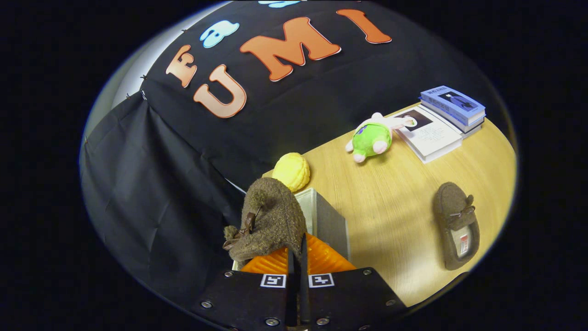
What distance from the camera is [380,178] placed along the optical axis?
386 mm

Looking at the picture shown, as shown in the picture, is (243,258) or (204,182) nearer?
(243,258)

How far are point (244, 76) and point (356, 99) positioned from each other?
0.53m

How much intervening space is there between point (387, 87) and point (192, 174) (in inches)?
48.21

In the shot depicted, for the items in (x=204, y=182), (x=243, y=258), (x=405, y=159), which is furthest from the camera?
(x=204, y=182)

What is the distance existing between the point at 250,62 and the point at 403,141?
2.371 feet

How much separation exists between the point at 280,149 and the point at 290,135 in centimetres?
12.0

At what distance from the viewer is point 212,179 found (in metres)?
0.89

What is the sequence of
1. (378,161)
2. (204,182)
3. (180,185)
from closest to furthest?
(378,161) < (180,185) < (204,182)

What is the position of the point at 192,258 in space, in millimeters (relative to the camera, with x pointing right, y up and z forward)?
(-591, -559, 541)

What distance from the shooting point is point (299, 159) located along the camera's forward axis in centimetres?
53.6

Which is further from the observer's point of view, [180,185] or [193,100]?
[180,185]

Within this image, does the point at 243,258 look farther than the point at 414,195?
No

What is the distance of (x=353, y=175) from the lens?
1.502 ft

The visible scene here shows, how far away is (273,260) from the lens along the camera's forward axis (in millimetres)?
91

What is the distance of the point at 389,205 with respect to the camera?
1.034 ft

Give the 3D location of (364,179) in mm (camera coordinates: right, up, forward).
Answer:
(201, -26, 422)

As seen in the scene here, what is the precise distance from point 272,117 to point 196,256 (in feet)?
3.19

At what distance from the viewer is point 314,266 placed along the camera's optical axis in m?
0.08

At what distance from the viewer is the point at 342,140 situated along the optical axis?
0.60m

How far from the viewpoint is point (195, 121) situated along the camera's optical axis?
0.72 meters

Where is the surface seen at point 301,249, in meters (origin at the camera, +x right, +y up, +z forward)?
(0.003, -0.073, 0.108)

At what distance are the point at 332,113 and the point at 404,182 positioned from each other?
0.48 m
